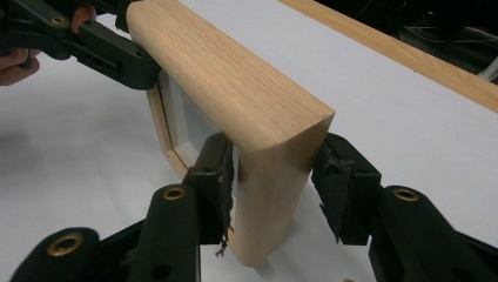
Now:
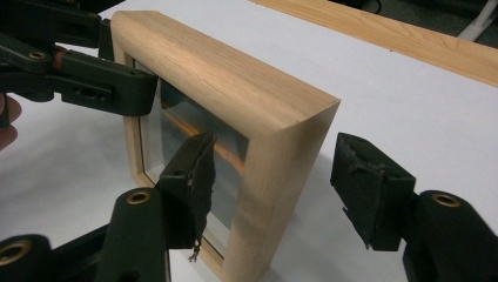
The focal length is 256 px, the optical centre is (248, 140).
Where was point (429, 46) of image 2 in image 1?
[444, 75]
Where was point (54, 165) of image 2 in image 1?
[135, 108]
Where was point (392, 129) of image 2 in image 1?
[409, 128]
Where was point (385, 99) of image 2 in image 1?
[406, 106]
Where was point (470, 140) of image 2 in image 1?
[468, 145]
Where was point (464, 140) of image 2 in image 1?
[463, 144]
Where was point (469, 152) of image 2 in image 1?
[466, 153]
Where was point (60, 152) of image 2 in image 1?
[139, 100]
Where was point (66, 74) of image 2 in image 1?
moved
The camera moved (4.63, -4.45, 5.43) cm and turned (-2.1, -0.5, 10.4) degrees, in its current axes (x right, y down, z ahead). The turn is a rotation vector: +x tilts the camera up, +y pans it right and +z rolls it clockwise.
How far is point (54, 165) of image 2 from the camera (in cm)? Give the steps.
Same point in image 1: (135, 108)
Lens distortion: small
Corrected for the turn = (135, 108) rotated by (2.1, 0.5, -10.4) degrees = (132, 119)
Disparity in x = 132 - 54 = 78 px
Pixels from centre = 132 - 248 = -116 px
Depth = (focal length * move right - pixels from centre * move ahead) / disparity = (256 * 4.63 - (-116) * 5.43) / 78 = (1185.28 - (-629.88)) / 78 = 1815.16 / 78 = 23.3 cm
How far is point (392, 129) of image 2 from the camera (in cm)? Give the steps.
Same point in image 1: (409, 128)
Lens distortion: small
Corrected for the turn = (409, 128) rotated by (2.1, 0.5, -10.4) degrees = (407, 89)
Disparity in y = 89 - 129 = -40 px
Pixels from centre = 89 - 140 = -51 px
Depth = (focal length * move down - pixels from centre * move ahead) / disparity = (256 * (-4.45) - (-51) * 5.43) / (-40) = (-1139.2 - (-276.93)) / (-40) = -862.27 / (-40) = 21.6 cm
